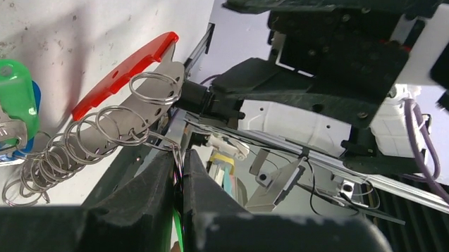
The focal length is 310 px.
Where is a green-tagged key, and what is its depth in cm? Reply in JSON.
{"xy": [10, 73], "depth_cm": 15.1}
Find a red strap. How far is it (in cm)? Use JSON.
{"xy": [147, 55], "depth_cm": 18.2}
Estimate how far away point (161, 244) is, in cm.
8.4
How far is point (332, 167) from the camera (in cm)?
92.5
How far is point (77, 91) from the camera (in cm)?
24.2
